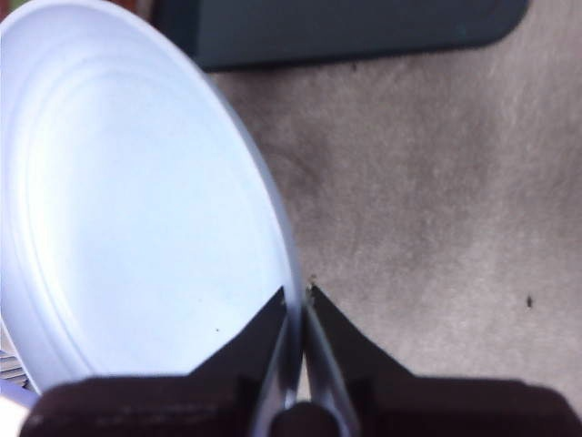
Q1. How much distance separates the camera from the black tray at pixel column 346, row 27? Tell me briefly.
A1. Its depth is about 26.0cm.

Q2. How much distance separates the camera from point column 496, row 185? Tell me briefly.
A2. Its depth is about 22.0cm.

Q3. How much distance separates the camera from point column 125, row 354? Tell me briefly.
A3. Its depth is about 20.1cm.

